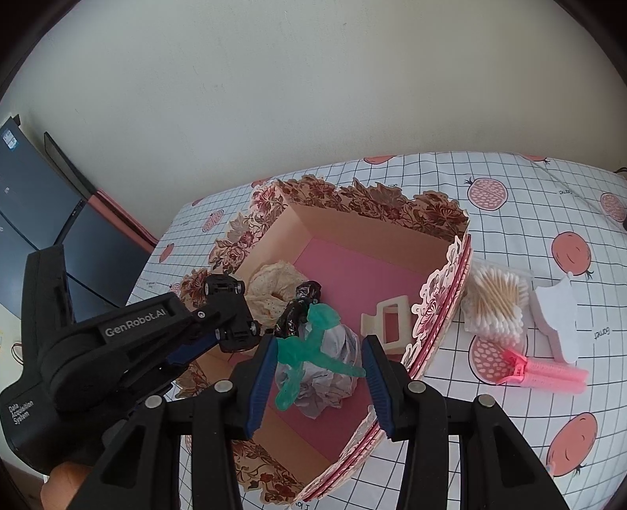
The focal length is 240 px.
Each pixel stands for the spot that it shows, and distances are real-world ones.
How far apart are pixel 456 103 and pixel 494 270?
31.6cm

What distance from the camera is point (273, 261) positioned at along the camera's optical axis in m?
0.32

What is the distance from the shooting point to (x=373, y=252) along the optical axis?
280mm

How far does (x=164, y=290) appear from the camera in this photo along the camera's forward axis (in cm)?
50.8

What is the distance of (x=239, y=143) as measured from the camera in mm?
566

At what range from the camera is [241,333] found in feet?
0.55

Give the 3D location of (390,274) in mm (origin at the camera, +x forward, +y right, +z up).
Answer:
(266, 87, -22)

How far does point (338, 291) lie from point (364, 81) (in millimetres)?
368

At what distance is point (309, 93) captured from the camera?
0.40 m

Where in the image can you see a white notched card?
(558, 322)

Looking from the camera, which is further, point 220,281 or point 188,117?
point 188,117

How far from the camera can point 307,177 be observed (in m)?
0.24

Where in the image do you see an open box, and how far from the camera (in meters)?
(376, 231), 0.244 meters

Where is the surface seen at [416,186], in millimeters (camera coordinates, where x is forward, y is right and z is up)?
(331, 153, 105)

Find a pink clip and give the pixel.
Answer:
[546,369]

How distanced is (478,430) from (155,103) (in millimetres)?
829

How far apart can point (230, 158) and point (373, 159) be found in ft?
1.35

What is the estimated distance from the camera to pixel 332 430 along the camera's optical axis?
0.624 feet

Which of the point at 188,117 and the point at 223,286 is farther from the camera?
the point at 188,117

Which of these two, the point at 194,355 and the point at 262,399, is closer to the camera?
the point at 262,399
